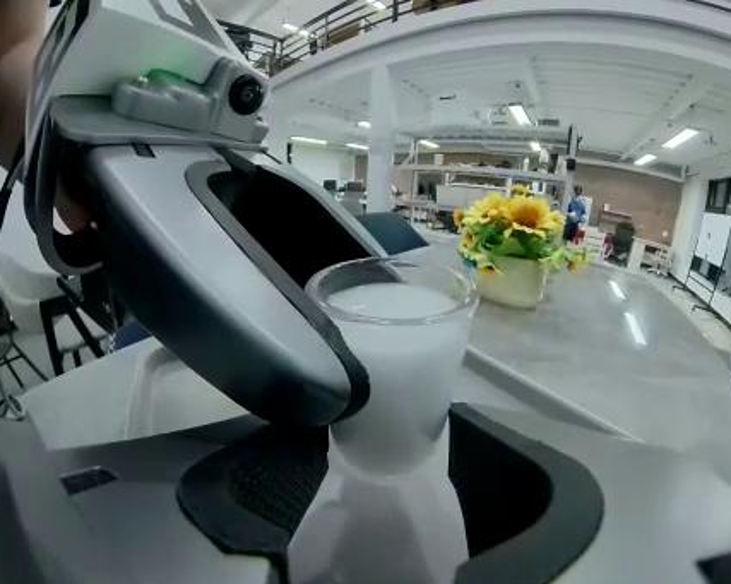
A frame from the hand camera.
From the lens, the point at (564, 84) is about 2039 mm away.
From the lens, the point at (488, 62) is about 2127 mm away.
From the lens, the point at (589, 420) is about 130 mm away.
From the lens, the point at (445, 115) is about 2148 mm away.
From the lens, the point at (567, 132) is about 1579 mm away.
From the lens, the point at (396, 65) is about 2297 mm away.
